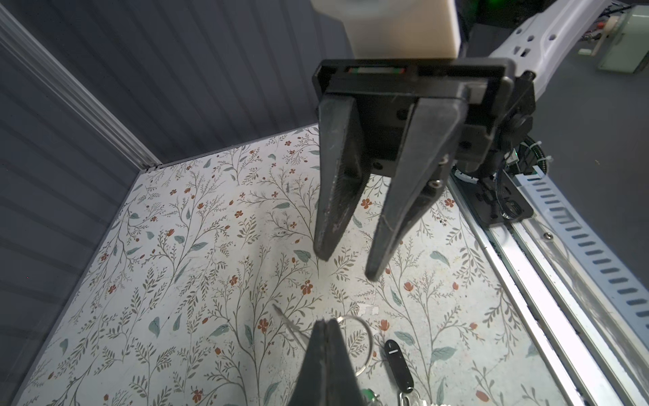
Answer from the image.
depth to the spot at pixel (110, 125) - 0.578 m.
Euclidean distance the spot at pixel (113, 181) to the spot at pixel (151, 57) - 0.308 m.
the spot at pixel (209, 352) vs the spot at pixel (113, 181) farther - The spot at pixel (113, 181).
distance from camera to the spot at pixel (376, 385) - 0.255 m.
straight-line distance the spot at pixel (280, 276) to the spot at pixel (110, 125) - 0.600 m.
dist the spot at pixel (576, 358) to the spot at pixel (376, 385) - 0.204 m.
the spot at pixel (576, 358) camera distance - 0.231 m.
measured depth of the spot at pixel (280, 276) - 0.357 m.
